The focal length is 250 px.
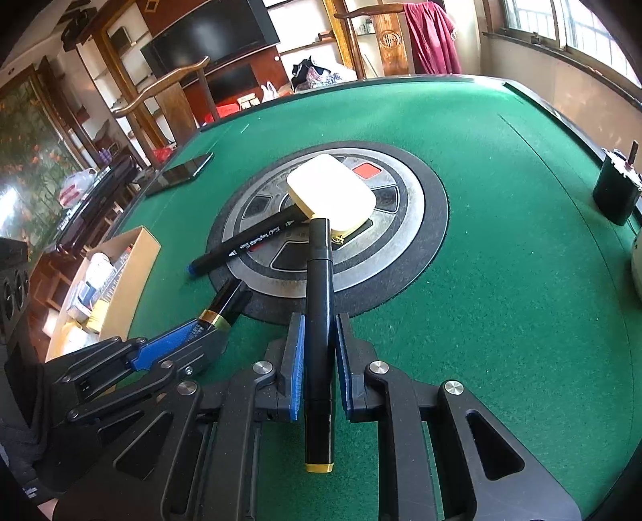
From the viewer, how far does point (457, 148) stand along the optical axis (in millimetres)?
215

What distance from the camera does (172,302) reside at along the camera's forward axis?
198 millimetres

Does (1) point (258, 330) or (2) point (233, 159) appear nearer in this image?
(1) point (258, 330)

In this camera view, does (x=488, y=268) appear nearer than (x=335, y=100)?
Yes

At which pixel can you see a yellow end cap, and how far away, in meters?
(319, 468), 0.081 meters

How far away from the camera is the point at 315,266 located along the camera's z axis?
0.13m

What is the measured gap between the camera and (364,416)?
67 millimetres

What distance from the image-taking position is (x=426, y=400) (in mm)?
65

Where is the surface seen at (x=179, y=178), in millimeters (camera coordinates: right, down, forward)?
(-233, -141, 357)

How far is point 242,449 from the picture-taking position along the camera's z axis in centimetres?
4.5

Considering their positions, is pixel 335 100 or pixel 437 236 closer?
pixel 437 236

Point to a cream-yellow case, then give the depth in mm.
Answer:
(333,196), 168 mm

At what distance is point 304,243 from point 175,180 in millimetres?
318

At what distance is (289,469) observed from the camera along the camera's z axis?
0.323ft

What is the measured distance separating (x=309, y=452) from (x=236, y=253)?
0.531ft

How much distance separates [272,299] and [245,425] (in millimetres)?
117

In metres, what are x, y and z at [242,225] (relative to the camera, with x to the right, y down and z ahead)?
(-0.071, -0.034, 0.228)

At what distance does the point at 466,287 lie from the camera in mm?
133
